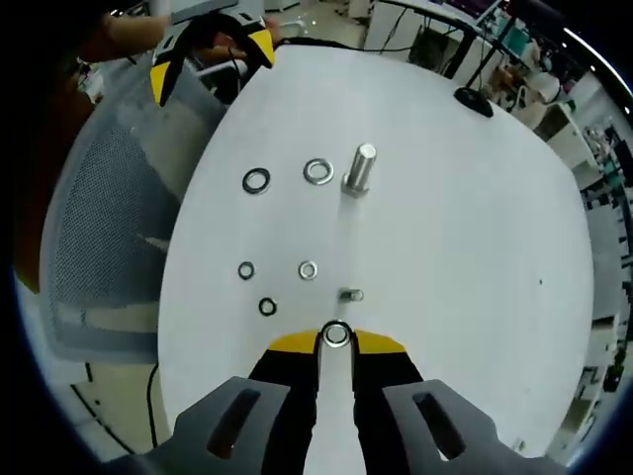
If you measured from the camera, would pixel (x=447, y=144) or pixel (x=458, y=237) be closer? Pixel (x=458, y=237)
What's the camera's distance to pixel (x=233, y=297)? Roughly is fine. 192 mm
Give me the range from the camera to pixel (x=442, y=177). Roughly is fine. 241 mm
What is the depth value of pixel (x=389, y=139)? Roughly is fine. 251 mm
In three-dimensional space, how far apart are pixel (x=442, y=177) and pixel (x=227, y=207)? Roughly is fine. 272 mm
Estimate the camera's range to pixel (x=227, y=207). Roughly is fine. 216 mm
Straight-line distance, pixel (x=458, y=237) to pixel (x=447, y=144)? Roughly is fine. 152 mm
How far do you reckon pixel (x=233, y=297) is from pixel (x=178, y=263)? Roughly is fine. 81 mm
